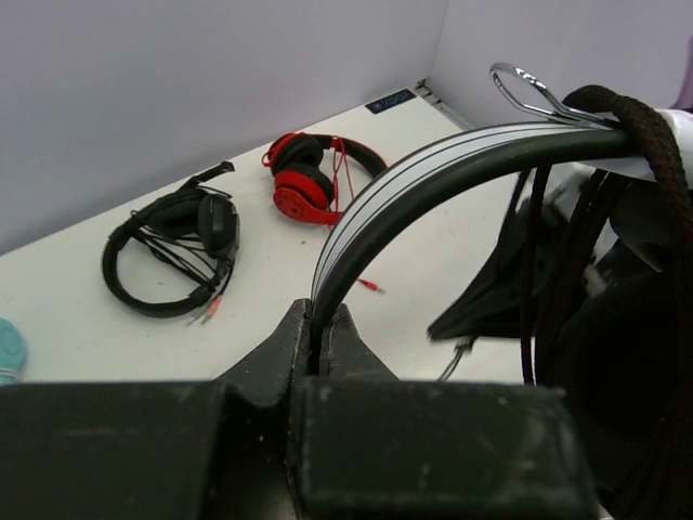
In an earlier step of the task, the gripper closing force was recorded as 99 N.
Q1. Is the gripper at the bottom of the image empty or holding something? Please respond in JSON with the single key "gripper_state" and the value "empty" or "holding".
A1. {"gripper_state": "holding"}

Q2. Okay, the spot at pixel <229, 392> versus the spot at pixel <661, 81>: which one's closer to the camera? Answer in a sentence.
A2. Comparing the spot at pixel <229, 392> and the spot at pixel <661, 81>, the smaller distance from the camera belongs to the spot at pixel <229, 392>.

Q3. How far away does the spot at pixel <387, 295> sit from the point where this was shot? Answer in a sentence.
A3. The image puts the spot at pixel <387, 295> at a depth of 58.7 cm.

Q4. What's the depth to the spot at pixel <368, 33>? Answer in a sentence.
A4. The image puts the spot at pixel <368, 33> at a depth of 70.9 cm.

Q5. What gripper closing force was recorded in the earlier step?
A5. 99 N

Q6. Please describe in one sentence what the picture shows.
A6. A dark gripper holds the black-and-white headband of a headset above a white table, on which a black pair of headphones and a red-and-black pair are lying.

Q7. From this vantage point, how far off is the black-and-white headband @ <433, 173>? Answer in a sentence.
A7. Relative to the camera, the black-and-white headband @ <433, 173> sits at a depth of 10.5 cm.

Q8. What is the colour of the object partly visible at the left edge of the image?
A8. Teal or light blue

